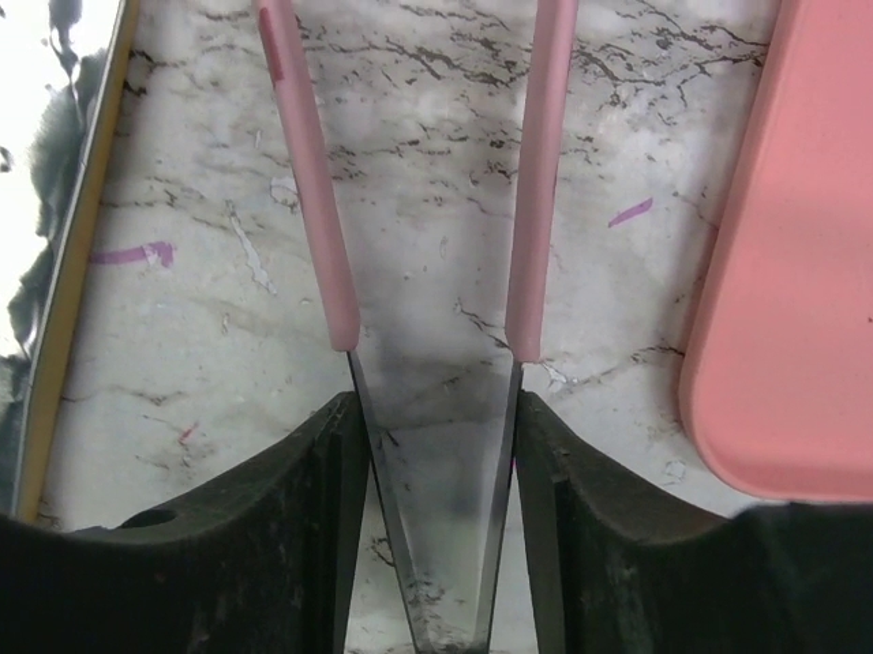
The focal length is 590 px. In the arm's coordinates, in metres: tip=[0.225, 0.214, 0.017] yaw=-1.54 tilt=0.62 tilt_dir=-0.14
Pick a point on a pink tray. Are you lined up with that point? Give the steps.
Pink tray: pixel (860, 371)
Where the gripper would land if lowered straight down: (437, 395)
Offset right in the image ≈ 0.119 m
Offset up in the image ≈ 0.001 m
Image right, in the arm's axes = (cos(yaw), sin(yaw)) = (cos(-1.54), sin(-1.54)) = (0.031, -1.000)
Image up, in the arm's axes = (-sin(yaw), cos(yaw)) = (1.000, 0.031)
Move = offset right · image right + offset up · image up = 0.119 · (0.031, -1.000) + 0.001 · (1.000, 0.031) = (0.005, -0.119) m
Target = tip + move = (0.225, 0.214) + (0.005, -0.119) = (0.230, 0.095) m
Length of the move = √(0.005² + (-0.119)²) = 0.119 m
Lined up (within 0.02 m)? 0.119 ≥ 0.02, so no
